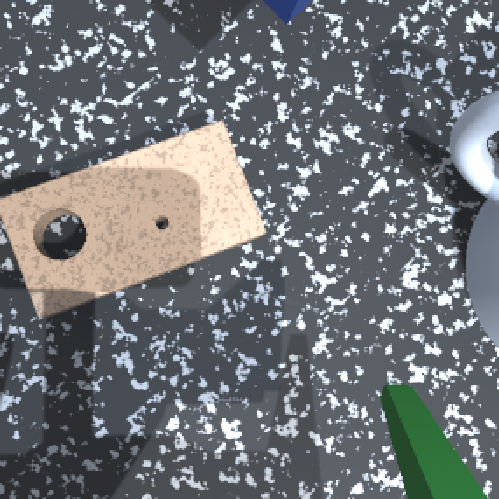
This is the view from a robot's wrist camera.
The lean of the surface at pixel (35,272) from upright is 90°.
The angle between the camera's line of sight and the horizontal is 78°.
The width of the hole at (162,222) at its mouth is 4 millimeters.
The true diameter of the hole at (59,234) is 16 millimeters.
